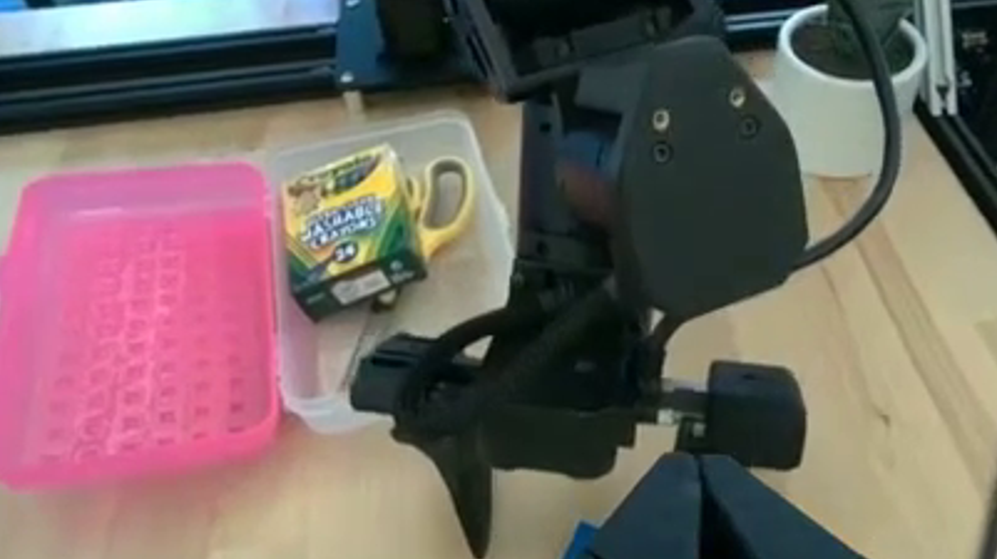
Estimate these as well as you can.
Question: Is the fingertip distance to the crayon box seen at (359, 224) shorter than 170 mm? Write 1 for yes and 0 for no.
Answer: 0

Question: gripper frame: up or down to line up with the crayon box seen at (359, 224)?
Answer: down

